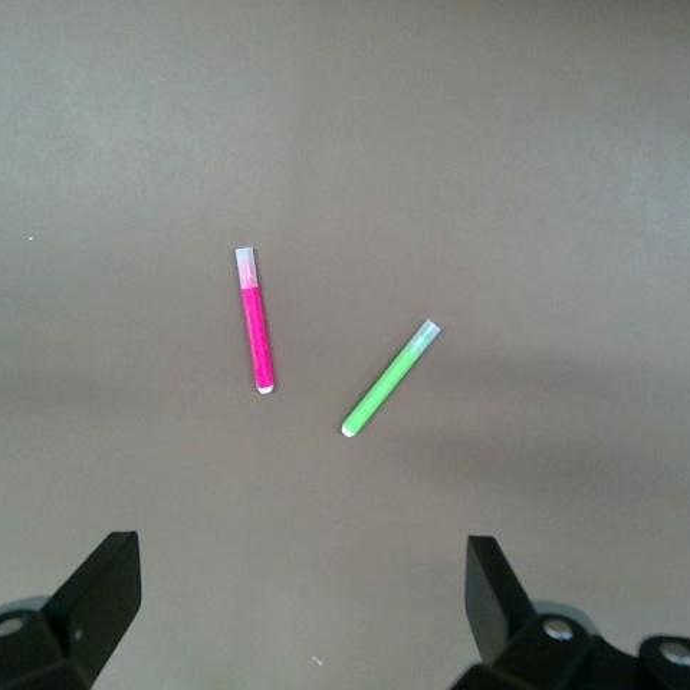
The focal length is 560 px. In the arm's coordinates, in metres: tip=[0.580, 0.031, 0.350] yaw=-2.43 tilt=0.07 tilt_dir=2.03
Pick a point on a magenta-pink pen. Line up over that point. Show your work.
Magenta-pink pen: pixel (258, 331)
Where the gripper would land: (336, 340)
Offset right in the image ~ -0.071 m
Offset up in the image ~ 0.011 m
Image right, in the arm's axes = (cos(yaw), sin(yaw)) = (cos(-2.43), sin(-2.43)) = (-0.757, -0.653)
Image up, in the arm's axes = (-sin(yaw), cos(yaw)) = (0.653, -0.757)
Move = offset right * image right + offset up * image up = -0.071 * (-0.757, -0.653) + 0.011 * (0.653, -0.757) = (0.061, 0.038) m
New position = tip + move = (0.580, 0.031) + (0.061, 0.038) = (0.641, 0.069) m
Length of the move = sqrt(0.061**2 + 0.038**2) = 0.072 m
Lined up before moving (within 0.02 m)? 0.072 >= 0.02, so no
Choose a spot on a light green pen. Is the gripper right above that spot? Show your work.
Light green pen: pixel (426, 334)
Where the gripper would land: (336, 340)
Offset right in the image ~ 0.080 m
Offset up in the image ~ 0.006 m
Image right, in the arm's axes = (cos(yaw), sin(yaw)) = (cos(-2.43), sin(-2.43)) = (-0.757, -0.653)
Image up, in the arm's axes = (-sin(yaw), cos(yaw)) = (0.653, -0.757)
Move = offset right * image right + offset up * image up = 0.080 * (-0.757, -0.653) + 0.006 * (0.653, -0.757) = (-0.057, -0.057) m
New position = tip + move = (0.580, 0.031) + (-0.057, -0.057) = (0.523, -0.026) m
Length of the move = sqrt((-0.057)**2 + (-0.057)**2) = 0.081 m
Lined up (within 0.02 m)? 0.081 >= 0.02, so no
